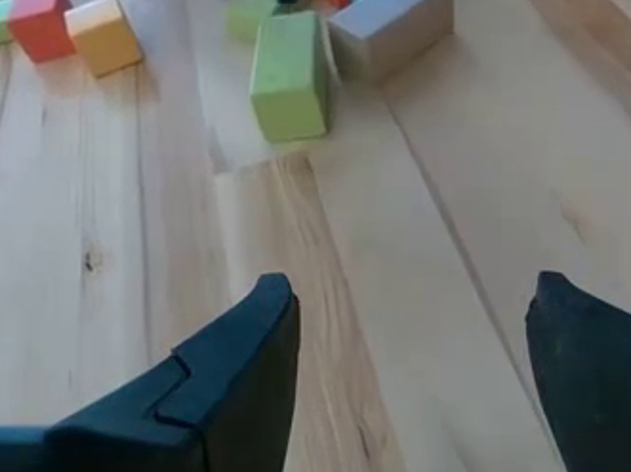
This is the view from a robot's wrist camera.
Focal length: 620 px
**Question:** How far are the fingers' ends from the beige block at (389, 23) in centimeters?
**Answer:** Close to 21.6 cm.

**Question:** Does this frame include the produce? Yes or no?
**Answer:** no

